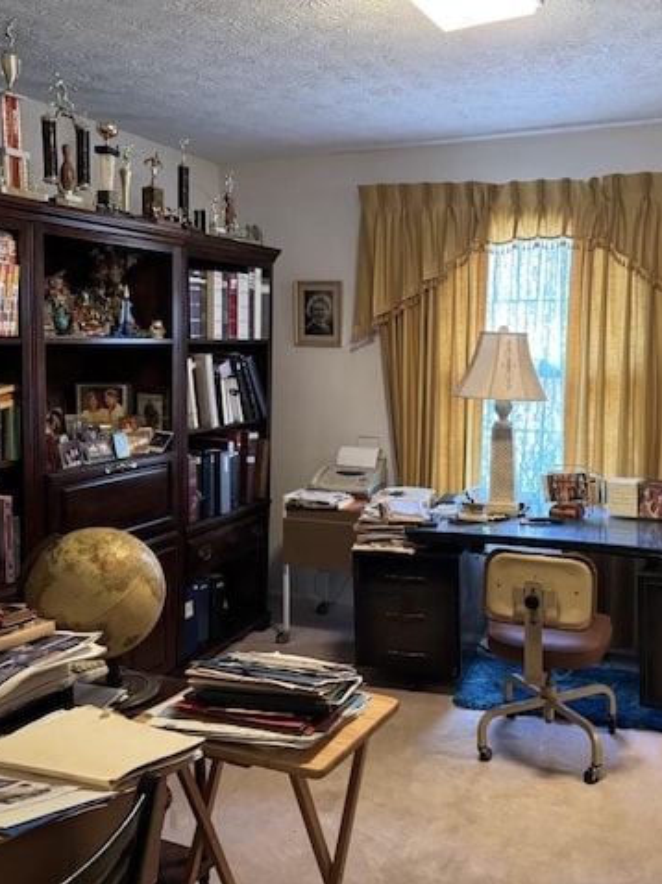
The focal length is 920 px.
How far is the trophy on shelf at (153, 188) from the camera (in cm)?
365.4
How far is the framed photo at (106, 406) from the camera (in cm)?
381.8
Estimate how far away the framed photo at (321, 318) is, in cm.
470.3
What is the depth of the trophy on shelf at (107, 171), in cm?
339.6
